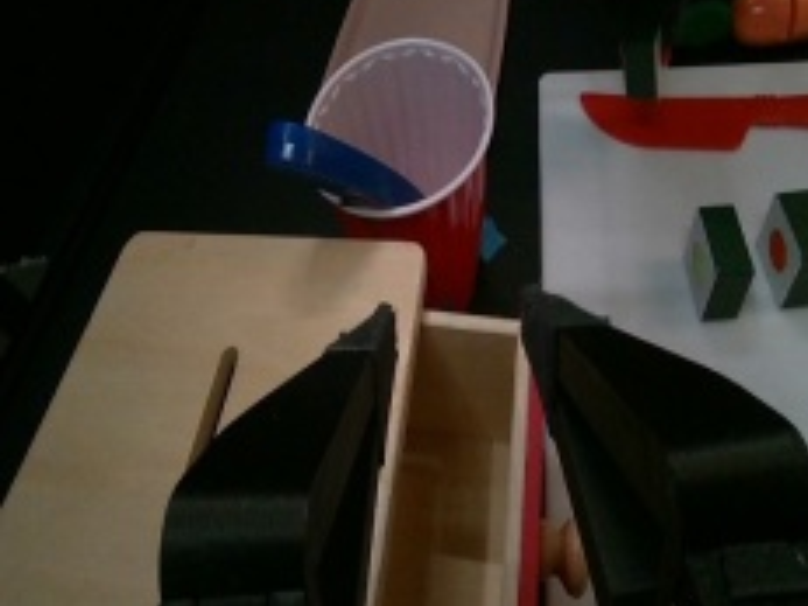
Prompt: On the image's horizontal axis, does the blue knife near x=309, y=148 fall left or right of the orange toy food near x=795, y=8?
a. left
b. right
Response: a

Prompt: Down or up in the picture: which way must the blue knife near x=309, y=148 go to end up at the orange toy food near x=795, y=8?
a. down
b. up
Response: b

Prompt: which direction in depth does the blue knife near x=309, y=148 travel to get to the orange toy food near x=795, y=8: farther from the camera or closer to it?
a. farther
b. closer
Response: a

